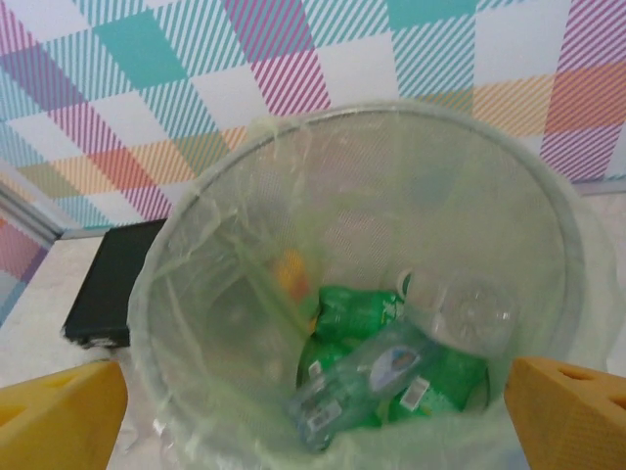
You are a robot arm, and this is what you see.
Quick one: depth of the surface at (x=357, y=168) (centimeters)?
about 34.0 centimeters
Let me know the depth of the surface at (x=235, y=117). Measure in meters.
about 0.547 meters
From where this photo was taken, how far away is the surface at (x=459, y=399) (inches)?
about 14.1 inches
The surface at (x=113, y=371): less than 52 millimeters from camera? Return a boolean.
false
